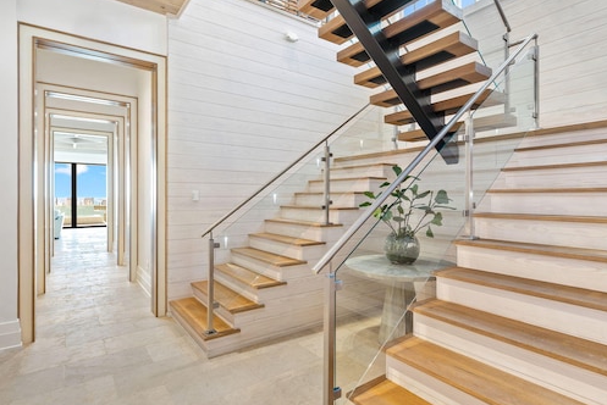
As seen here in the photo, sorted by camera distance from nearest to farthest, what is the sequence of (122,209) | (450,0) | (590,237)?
(590,237) → (450,0) → (122,209)

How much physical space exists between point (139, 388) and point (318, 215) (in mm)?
2061

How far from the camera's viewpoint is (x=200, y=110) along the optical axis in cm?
371

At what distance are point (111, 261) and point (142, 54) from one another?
422cm

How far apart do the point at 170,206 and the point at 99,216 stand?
11955mm

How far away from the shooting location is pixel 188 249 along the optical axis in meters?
3.65

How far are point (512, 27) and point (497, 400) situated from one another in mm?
4459

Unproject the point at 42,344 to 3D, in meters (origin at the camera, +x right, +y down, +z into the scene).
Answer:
(-2.18, 1.19, 2.84)

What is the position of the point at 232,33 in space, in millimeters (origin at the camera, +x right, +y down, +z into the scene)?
(-820, -1965, 3953)

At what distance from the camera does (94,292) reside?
4.32 metres

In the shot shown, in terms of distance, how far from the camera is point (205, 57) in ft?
12.3

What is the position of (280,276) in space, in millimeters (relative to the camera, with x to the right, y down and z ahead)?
(-208, 673, 3054)

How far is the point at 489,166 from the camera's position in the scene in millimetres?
2550

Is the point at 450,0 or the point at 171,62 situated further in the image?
the point at 171,62

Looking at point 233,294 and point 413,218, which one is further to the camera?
point 233,294

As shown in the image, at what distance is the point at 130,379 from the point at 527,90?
4.11 m

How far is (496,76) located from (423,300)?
1878 mm

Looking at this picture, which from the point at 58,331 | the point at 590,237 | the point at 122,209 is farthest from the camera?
the point at 122,209

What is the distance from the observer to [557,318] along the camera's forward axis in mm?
1591

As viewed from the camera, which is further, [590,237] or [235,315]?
[235,315]

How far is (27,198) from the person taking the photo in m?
2.87

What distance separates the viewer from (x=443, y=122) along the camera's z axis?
3430 mm

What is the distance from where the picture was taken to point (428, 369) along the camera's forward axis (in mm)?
1615
